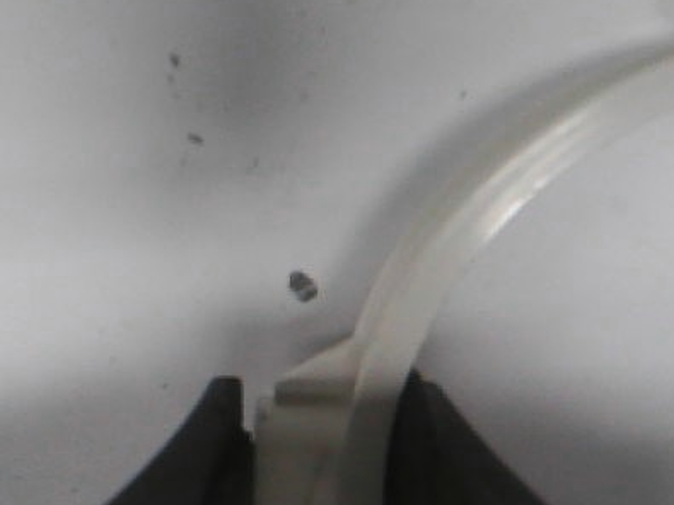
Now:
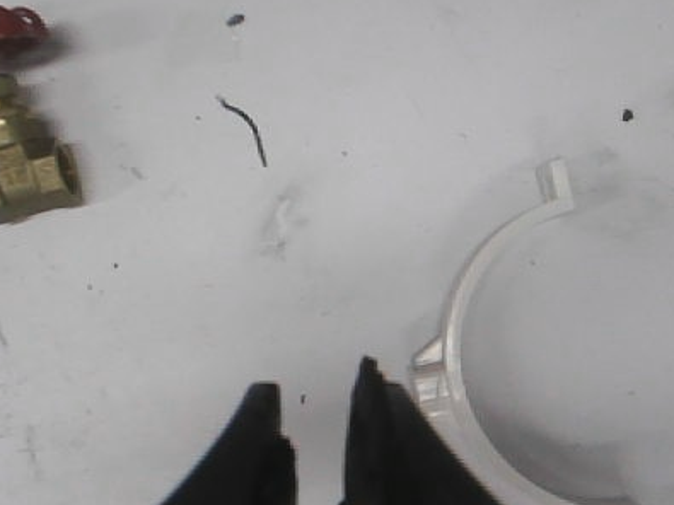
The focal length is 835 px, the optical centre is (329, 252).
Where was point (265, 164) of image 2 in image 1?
out of view
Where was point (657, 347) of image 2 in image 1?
out of view
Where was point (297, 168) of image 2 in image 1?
out of view
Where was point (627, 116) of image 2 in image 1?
out of view
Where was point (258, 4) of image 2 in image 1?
out of view
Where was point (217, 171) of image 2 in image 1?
out of view
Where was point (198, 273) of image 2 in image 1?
out of view
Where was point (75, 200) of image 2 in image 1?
out of view
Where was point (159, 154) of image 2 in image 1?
out of view
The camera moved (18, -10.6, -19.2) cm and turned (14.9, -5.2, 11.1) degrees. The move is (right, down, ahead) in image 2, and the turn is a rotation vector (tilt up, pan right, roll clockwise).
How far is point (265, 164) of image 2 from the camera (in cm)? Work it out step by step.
Same point in image 1: out of view, so can't triangulate
Depth ≈ 33.5 cm
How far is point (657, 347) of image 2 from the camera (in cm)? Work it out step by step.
Same point in image 1: out of view, so can't triangulate
Depth ≈ 32.2 cm
